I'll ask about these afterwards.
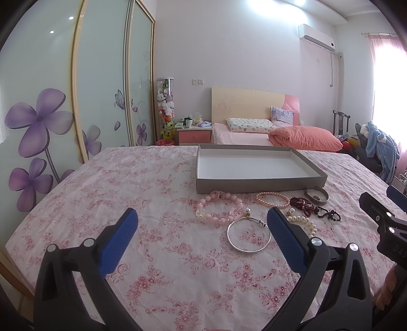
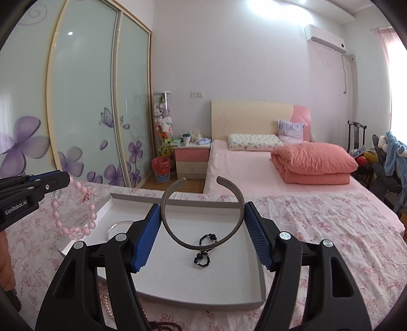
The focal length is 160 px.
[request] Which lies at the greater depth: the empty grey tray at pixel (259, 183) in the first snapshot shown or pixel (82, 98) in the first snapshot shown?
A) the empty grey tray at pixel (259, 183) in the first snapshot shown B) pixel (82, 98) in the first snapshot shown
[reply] B) pixel (82, 98) in the first snapshot shown
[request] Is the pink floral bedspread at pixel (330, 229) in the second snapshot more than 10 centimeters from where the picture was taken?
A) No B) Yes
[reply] B) Yes
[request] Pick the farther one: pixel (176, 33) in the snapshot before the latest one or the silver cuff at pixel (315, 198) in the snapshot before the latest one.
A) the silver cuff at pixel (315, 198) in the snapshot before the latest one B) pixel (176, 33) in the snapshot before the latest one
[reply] B) pixel (176, 33) in the snapshot before the latest one
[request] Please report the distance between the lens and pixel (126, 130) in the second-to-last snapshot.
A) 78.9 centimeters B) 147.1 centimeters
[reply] B) 147.1 centimeters
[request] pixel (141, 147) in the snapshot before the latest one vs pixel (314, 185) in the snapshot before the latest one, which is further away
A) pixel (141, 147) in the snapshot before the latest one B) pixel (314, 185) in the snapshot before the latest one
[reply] A) pixel (141, 147) in the snapshot before the latest one
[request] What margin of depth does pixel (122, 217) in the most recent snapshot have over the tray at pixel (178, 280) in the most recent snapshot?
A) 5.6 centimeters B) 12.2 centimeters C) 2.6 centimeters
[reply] B) 12.2 centimeters
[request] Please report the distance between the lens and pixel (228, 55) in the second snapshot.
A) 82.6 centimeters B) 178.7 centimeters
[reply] B) 178.7 centimeters
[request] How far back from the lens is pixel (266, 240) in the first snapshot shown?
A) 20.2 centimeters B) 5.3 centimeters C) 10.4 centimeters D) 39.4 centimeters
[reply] A) 20.2 centimeters
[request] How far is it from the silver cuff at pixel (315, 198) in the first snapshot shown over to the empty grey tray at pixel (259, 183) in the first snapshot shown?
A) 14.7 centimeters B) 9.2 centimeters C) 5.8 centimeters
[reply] A) 14.7 centimeters
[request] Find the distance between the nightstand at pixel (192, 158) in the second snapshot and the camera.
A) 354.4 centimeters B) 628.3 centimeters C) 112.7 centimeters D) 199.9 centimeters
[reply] D) 199.9 centimeters
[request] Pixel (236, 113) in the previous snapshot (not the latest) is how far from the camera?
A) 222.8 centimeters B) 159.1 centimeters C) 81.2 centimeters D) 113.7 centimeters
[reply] A) 222.8 centimeters
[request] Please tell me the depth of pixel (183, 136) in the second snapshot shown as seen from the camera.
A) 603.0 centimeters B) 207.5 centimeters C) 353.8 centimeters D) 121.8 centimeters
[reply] B) 207.5 centimeters
